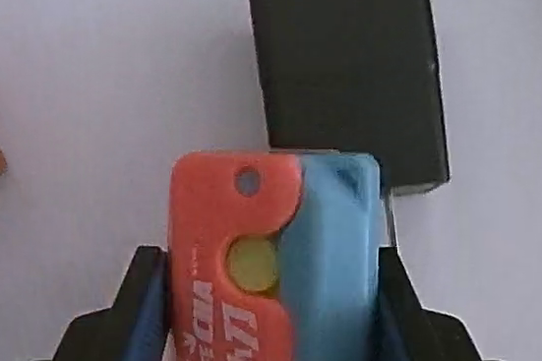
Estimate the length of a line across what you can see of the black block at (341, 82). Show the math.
True span ≈ 3.8 cm
Opposite edges: (263, 93), (438, 70)
Apparent span = sqrt((438 - 263)^2 + (93 - 70)^2) = 177 px
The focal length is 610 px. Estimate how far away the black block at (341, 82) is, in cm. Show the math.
Distance = focal length * true span / apparent span = 610 * 3.8 / 177 = 13.1 cm
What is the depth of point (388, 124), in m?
0.125
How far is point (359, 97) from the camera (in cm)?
12.7
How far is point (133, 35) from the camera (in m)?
0.167
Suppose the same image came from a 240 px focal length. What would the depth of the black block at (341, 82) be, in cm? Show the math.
Distance = focal length * true span / apparent span = 240 * 3.8 / 177 = 5.2 cm
